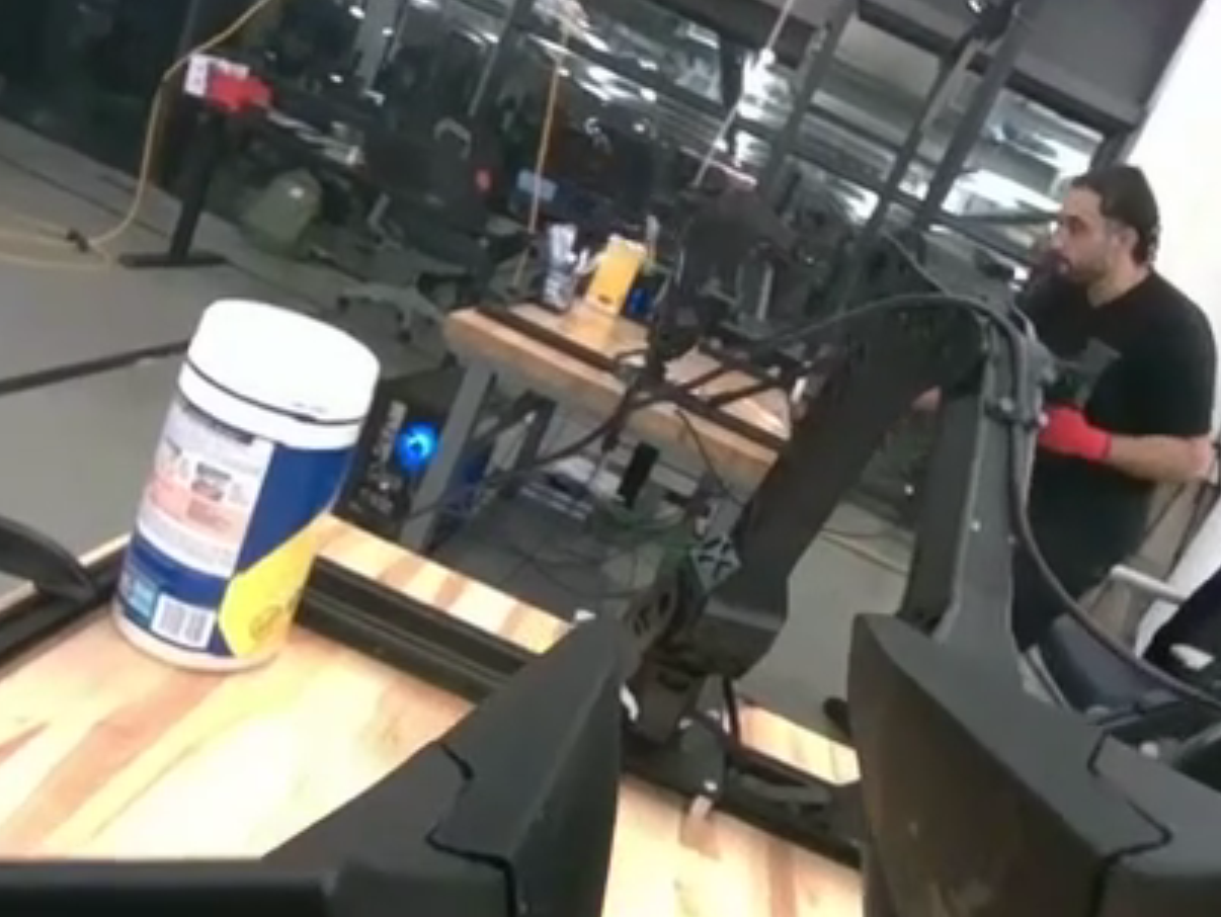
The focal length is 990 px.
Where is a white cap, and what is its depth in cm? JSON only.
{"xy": [280, 359], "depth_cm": 57.1}
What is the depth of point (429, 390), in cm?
258.3
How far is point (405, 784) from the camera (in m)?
0.067
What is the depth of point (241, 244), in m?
4.802
